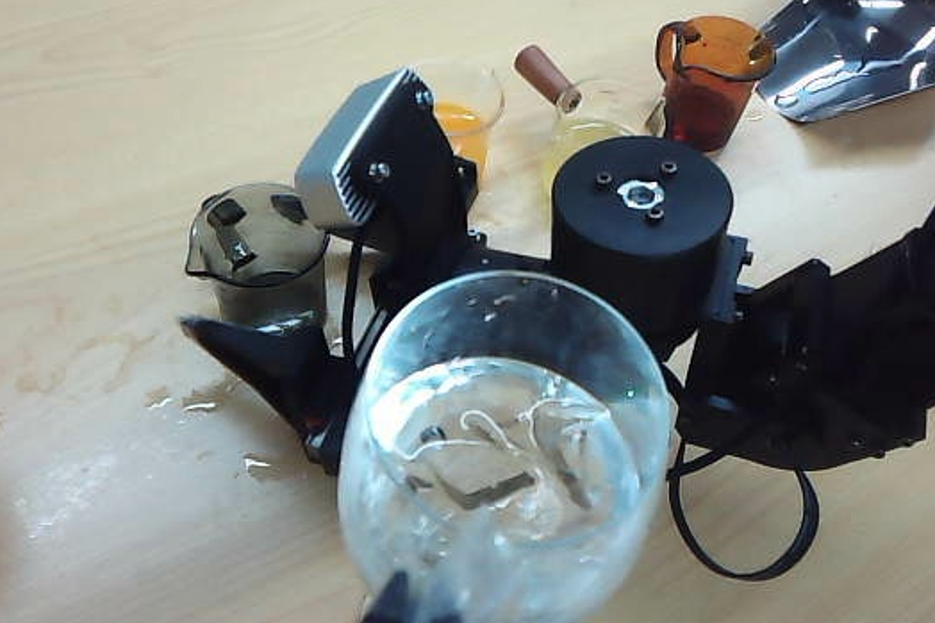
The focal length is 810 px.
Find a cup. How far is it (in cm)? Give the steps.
Pixel: (712, 59)
Opposite edges: (714, 16), (714, 150)
Size in pixels = 150 - 16 = 134 px
True size ≈ 8.0 cm
Distance = focal length × true size / size in pixels = 810 × 8.0 / 134 = 48.4 cm
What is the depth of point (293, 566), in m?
0.333
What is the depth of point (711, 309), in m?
0.272
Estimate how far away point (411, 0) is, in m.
0.563
